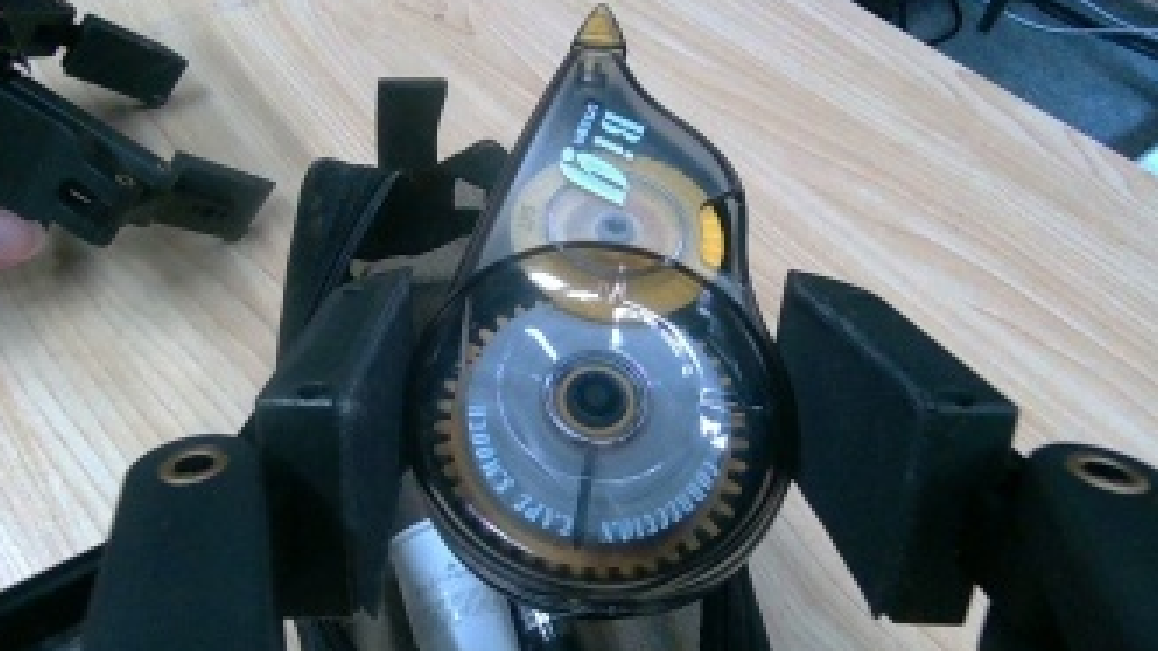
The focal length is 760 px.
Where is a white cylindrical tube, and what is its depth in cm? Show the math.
Pixel: (456, 607)
Opposite edges: (418, 637), (508, 610)
Apparent size = sqrt((508 - 418)**2 + (637 - 610)**2) = 94 px
Actual size ~ 2.2 cm
Depth = focal length * actual size / apparent size = 760 * 2.2 / 94 = 17.8 cm
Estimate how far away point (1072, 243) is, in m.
0.308
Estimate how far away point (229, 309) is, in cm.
25.3
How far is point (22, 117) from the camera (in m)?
0.196
